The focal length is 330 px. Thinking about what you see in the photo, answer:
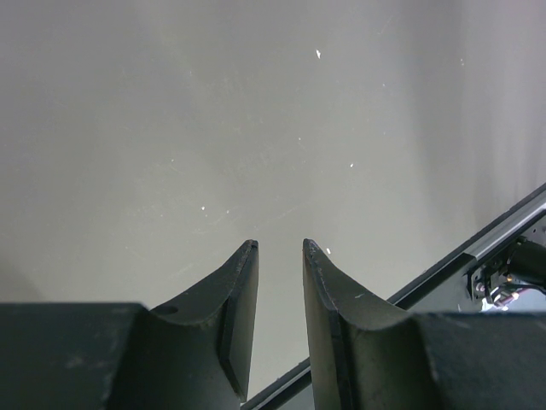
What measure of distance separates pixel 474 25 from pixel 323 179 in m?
0.231

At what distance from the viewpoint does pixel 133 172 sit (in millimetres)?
233

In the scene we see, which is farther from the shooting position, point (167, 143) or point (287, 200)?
point (287, 200)

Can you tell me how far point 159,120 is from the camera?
0.231 metres

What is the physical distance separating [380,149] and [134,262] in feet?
0.815

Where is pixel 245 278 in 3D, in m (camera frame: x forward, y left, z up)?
(0.098, 0.009, -0.021)

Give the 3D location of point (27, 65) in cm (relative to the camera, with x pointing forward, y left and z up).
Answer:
(18.9, 14.3, 8.0)

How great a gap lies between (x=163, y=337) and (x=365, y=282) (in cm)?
37.3

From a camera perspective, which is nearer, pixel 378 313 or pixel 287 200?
pixel 378 313

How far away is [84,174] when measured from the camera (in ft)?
0.720

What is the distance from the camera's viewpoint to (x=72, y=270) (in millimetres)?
234

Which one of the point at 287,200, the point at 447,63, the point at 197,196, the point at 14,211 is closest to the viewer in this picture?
the point at 14,211

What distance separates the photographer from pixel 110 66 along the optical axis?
0.208 metres

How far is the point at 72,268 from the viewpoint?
23.4 centimetres

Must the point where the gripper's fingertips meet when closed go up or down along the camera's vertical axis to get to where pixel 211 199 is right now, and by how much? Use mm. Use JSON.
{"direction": "up", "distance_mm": 24}

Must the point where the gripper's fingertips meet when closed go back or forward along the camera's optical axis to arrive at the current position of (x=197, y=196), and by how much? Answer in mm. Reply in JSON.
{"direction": "forward", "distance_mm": 112}

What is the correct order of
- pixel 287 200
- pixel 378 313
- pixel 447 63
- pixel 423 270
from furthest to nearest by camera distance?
pixel 423 270 → pixel 447 63 → pixel 287 200 → pixel 378 313

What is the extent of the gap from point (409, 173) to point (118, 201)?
29.1 cm

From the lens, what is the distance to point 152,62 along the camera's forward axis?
21.8 centimetres

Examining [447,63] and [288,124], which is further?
[447,63]

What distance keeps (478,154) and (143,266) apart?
0.404m

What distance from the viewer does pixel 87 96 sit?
207 mm

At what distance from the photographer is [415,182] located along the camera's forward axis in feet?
1.227

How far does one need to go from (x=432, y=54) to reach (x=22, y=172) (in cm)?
36.0

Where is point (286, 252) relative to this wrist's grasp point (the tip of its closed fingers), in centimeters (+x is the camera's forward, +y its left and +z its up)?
(17.0, -0.8, -2.6)

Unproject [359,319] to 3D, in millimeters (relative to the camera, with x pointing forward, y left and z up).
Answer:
(67, -17, -23)

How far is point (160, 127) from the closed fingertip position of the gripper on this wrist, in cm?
13.9
